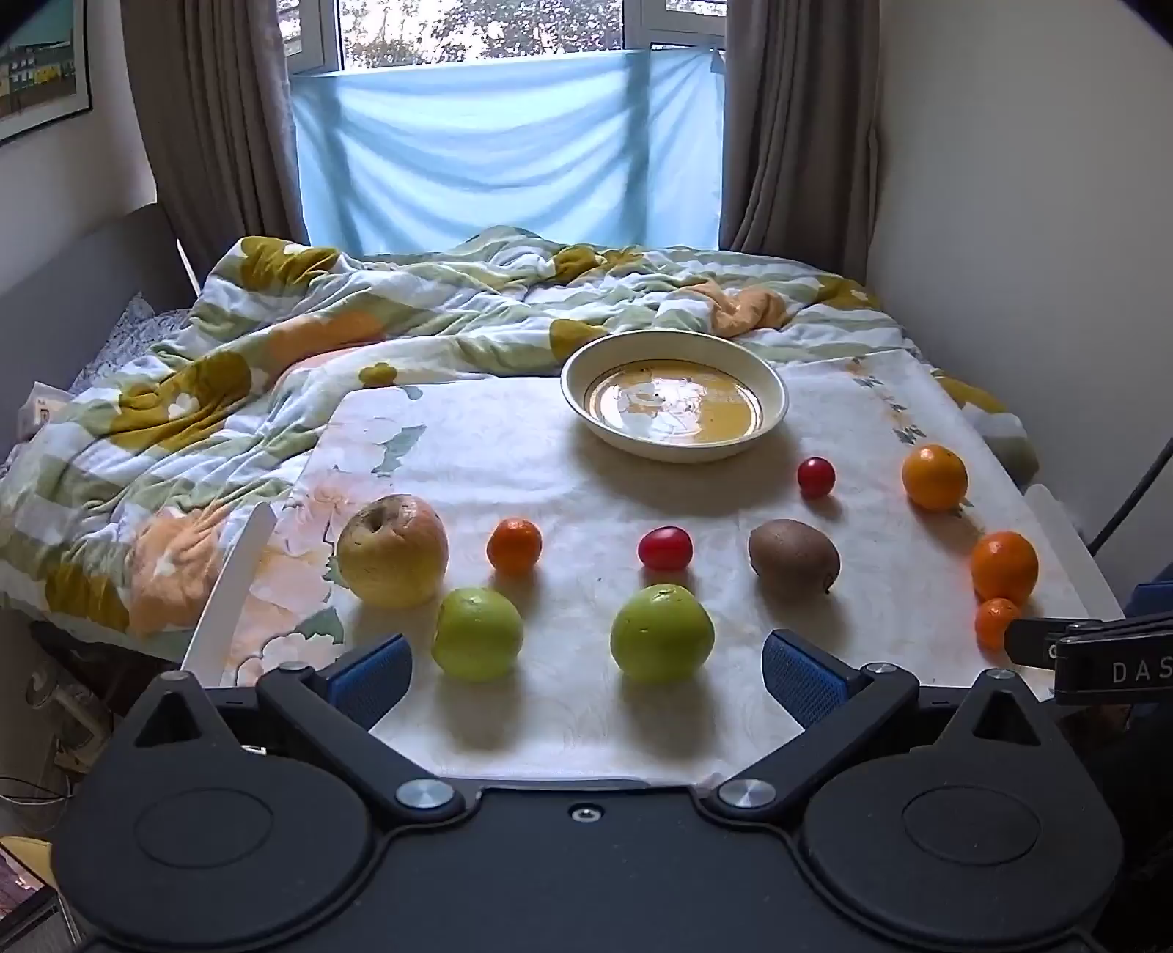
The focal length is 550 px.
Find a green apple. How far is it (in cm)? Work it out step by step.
Position in the image: (661, 636)
Edges: (611, 633), (713, 633)
Span in pixels = 713 − 611 = 102 px
Physical span ≈ 5.3 cm
Distance = focal length × physical span / span in pixels = 550 × 5.3 / 102 = 28.6 cm
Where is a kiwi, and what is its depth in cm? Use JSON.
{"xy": [792, 557], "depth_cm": 30.8}
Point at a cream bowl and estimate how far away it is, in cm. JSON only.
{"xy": [605, 355], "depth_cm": 49.1}
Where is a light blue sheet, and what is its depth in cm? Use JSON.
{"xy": [580, 146], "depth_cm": 133.3}
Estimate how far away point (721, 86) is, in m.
1.132
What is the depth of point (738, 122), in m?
1.171
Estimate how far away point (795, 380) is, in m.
0.496
